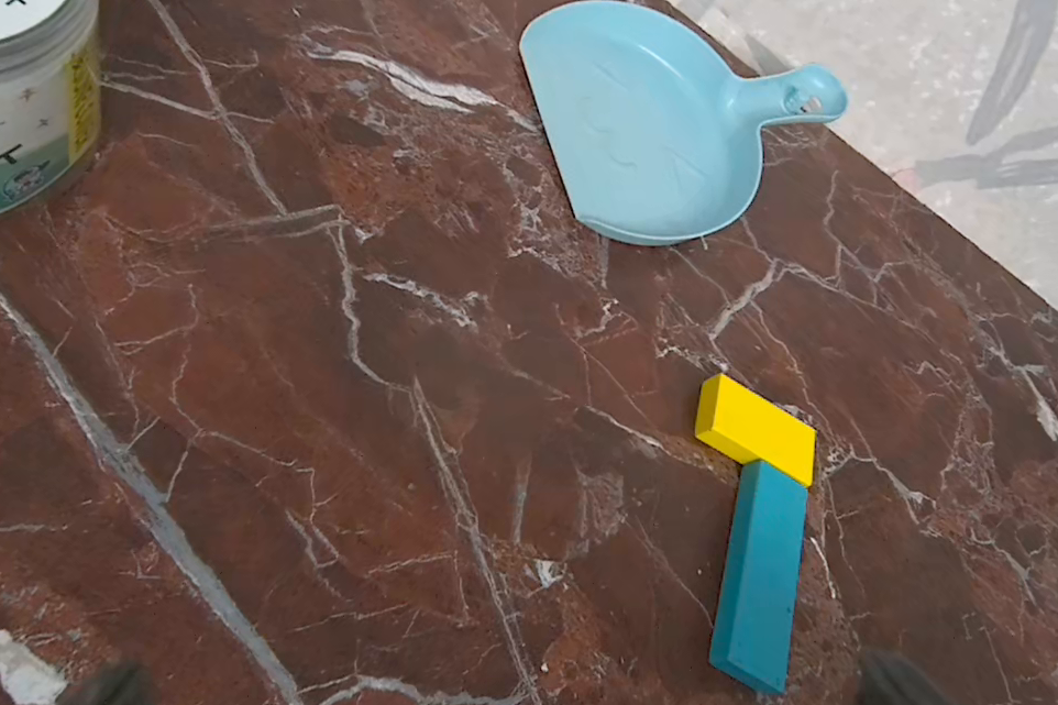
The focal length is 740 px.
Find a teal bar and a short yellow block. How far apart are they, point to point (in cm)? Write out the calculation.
Teal bar: at (761, 576), depth ≈ 32.8 cm
Short yellow block: at (756, 428), depth ≈ 36.1 cm
Offset across the image ≈ 5.6 cm
Depth offset = 36.1 − 32.8 = 3.3 cm
Total distance = √(offset across the image² + depth offset²) = √(5.6² + 3.3²) = 6.5 cm
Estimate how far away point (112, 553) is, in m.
0.243
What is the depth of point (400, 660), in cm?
26.7
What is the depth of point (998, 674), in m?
0.384
